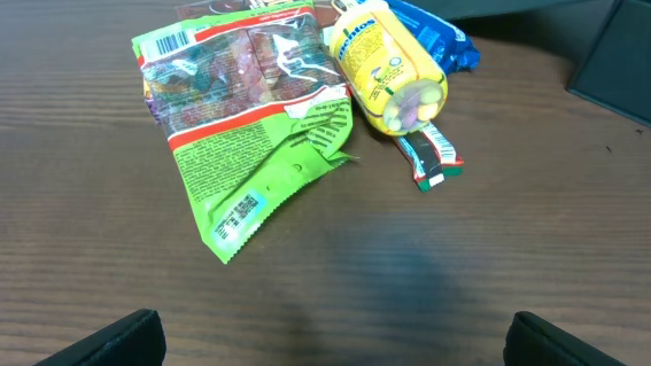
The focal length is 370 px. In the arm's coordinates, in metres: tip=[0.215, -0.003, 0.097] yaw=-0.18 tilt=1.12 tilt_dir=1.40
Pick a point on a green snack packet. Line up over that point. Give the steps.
Green snack packet: pixel (245, 84)
Spot straight below the gripper: below the picture
Error right in the picture ≈ -0.061 m
Error up in the picture ≈ 0.189 m
Picture right, in the arm's axes = (cos(yaw), sin(yaw)) = (cos(-0.18), sin(-0.18)) = (0.984, -0.179)
Picture up, in the arm's axes = (-sin(yaw), cos(yaw)) = (0.179, 0.984)
Move = error right × picture right + error up × picture up = -0.061 × (0.984, -0.179) + 0.189 × (0.179, 0.984) = (-0.026, 0.197) m
New position = tip + move = (0.215, -0.003) + (-0.026, 0.197) = (0.189, 0.194) m
Length of the move = √((-0.026)² + 0.197²) = 0.199 m
Lined up before moving (within 0.02 m)? 0.199 ≥ 0.02, so no
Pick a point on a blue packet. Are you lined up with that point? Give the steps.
Blue packet: pixel (441, 38)
Spot straight below the gripper: below the picture
Error right in the picture ≈ 0.090 m
Error up in the picture ≈ 0.264 m
Picture right, in the arm's axes = (cos(yaw), sin(yaw)) = (cos(-0.18), sin(-0.18)) = (0.984, -0.179)
Picture up, in the arm's axes = (-sin(yaw), cos(yaw)) = (0.179, 0.984)
Move = error right × picture right + error up × picture up = 0.090 × (0.984, -0.179) + 0.264 × (0.179, 0.984) = (0.136, 0.244) m
New position = tip + move = (0.215, -0.003) + (0.136, 0.244) = (0.351, 0.241) m
Length of the move = √(0.136² + 0.244²) = 0.279 m
Lined up (within 0.02 m)? 0.279 ≥ 0.02, so no
